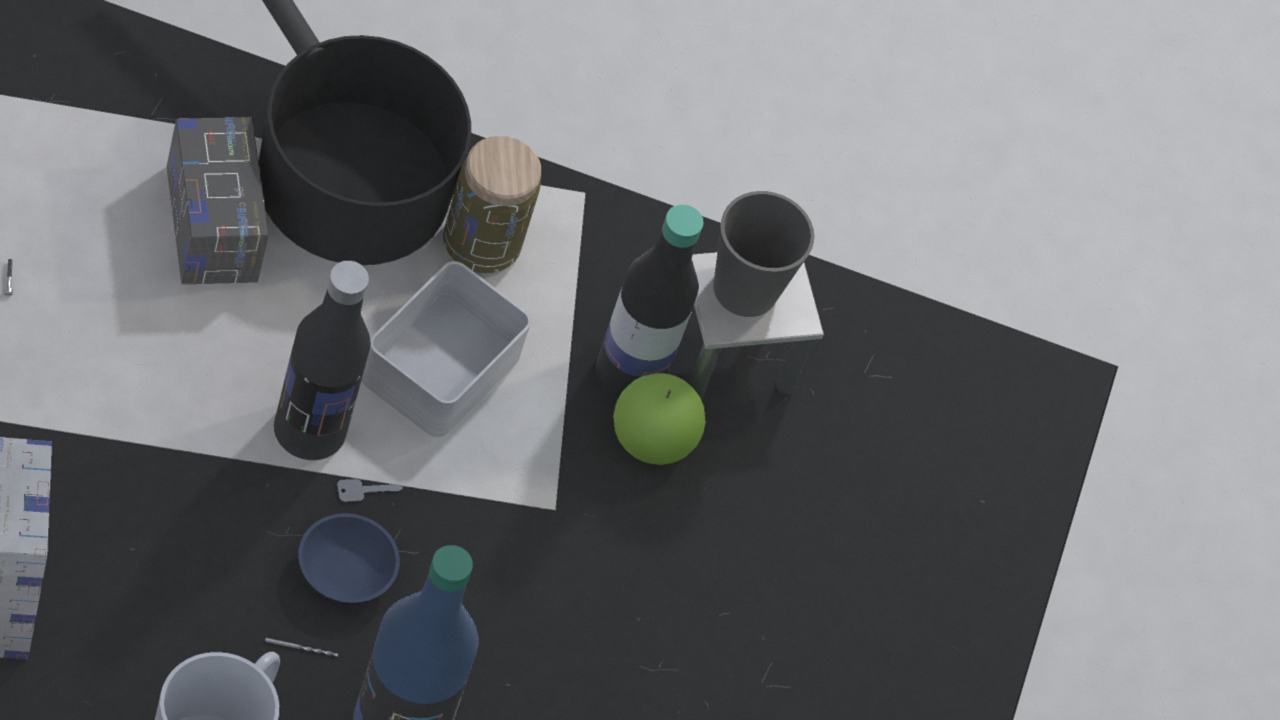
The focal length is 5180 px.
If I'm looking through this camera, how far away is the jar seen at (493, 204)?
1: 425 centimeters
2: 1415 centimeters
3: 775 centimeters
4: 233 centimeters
1
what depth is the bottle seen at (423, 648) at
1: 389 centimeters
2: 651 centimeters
1
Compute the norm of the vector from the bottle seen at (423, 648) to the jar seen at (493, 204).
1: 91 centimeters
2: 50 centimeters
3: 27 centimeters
2
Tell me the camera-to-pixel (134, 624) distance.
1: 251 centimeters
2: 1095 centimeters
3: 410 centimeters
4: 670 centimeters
3
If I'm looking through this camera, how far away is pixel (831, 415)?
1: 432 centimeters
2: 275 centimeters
1
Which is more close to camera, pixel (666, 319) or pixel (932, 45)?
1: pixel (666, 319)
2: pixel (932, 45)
1
